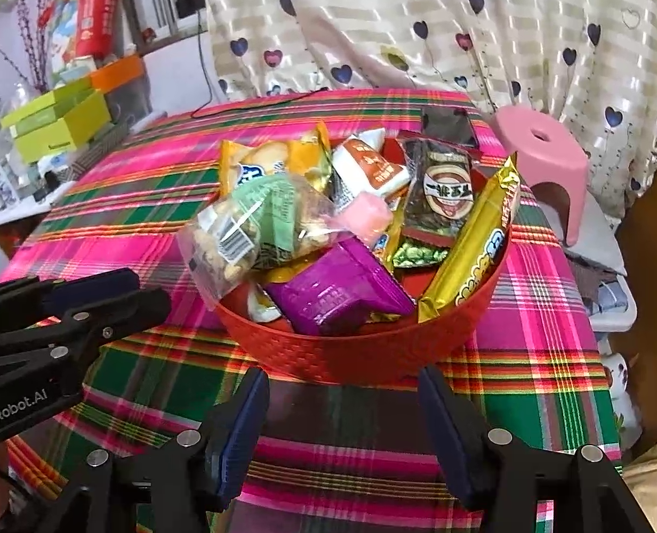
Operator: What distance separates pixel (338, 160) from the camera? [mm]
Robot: 239
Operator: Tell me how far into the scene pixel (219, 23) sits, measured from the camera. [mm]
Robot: 573
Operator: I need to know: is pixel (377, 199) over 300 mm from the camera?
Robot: No.
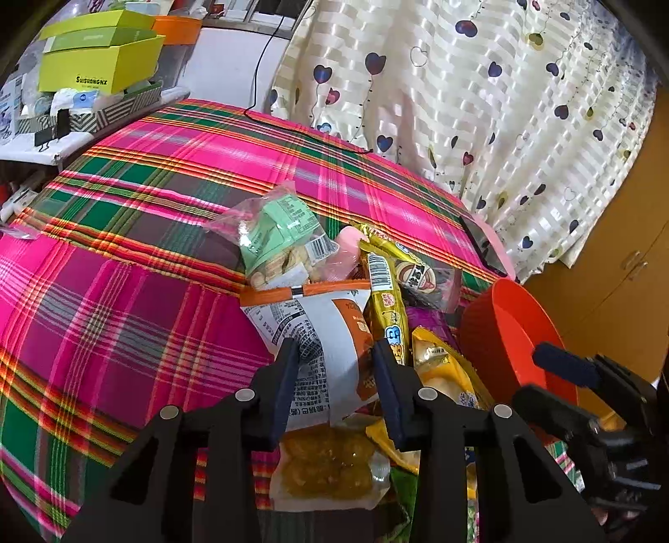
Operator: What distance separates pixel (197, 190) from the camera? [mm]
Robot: 223
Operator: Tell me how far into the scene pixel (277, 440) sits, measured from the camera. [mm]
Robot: 67
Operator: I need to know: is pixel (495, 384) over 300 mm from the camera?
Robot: No.
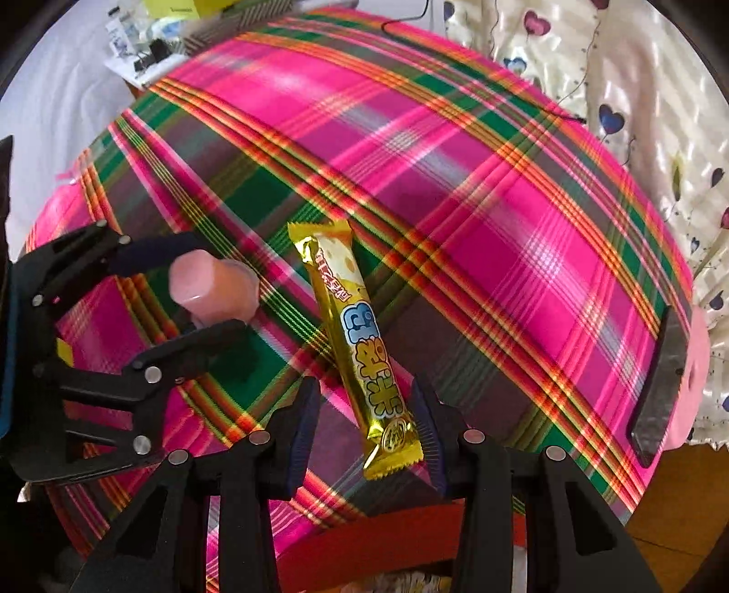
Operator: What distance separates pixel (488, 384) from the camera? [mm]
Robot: 146
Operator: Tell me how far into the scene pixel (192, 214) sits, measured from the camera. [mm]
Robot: 159
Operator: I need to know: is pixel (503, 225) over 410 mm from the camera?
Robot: No.
